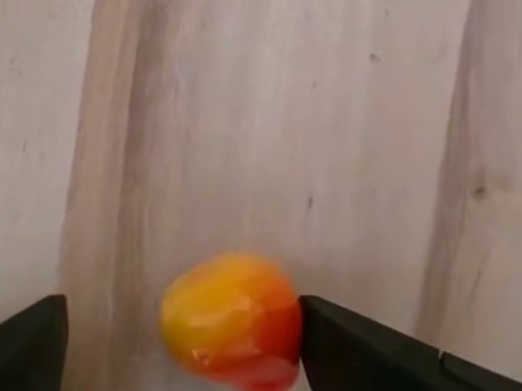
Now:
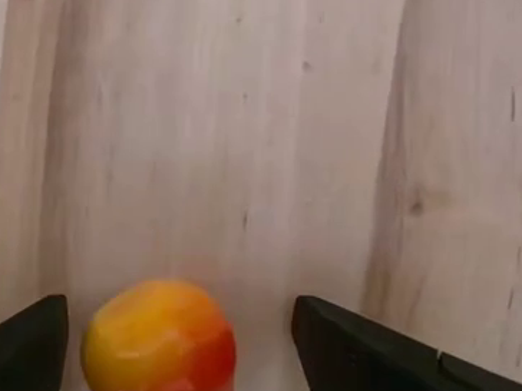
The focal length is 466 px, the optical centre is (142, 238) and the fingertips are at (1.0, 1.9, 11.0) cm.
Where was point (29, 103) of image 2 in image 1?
[112, 93]
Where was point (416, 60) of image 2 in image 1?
[482, 50]
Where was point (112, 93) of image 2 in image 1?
[189, 83]
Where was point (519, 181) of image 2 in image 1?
out of view
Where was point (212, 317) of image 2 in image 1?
[280, 285]
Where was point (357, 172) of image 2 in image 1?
[421, 158]
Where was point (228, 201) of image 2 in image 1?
[295, 185]
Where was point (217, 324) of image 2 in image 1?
[285, 292]
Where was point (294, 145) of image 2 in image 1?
[360, 132]
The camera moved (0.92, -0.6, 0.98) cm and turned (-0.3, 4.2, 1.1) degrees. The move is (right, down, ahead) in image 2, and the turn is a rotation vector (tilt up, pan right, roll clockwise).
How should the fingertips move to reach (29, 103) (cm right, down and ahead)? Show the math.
Match in image 1: (112, 93)
Lens distortion: small
With the camera's turn undone = (112, 93) rotated by (0.3, -4.2, -1.1) degrees = (75, 90)
Shift in x = 75 - 29 = 46 px
Pixels from centre = 75 - 142 = -67 px
Depth = (focal length × move right - pixels from centre × move ahead) / shift = (466 × 0.92 - (-67) × 0.98) / 46 = (428.72 - (-65.66)) / 46 = 494.38 / 46 = 10.7 cm
Right of the camera = (x - centre x) × depth / focal length = (29 - 142) × 10.7 / 466 = -2.6 cm
Down from the camera = (y - centre y) × depth / focal length = (103 - 238) × 10.7 / 466 = -3.1 cm
Offset = (right, down, depth) - fingertips = (-2.6, -3.1, 10.7) - (1.0, 1.9, 11.0) = (-3.6, -5.0, -0.3) cm
Would the fingertips close on that exact spot? no
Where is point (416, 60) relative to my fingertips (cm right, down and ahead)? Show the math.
Match in image 1: (482, 50)
Lens distortion: small, but the point shifts too little to triangulate reliably
Depth by eye ≈ 10.4 cm
Right of the camera = (x - centre x) × depth / focal length = (416 - 142) × 10.4 / 466 = 6.1 cm
Down from the camera = (y - centre y) × depth / focal length = (60 - 238) × 10.4 / 466 = -4.0 cm
Offset = (right, down, depth) - fingertips = (6.1, -4.0, 10.4) - (1.0, 1.9, 11.0) = (5.1, -5.9, -0.6) cm
Would the fingertips close on that exact spot? no
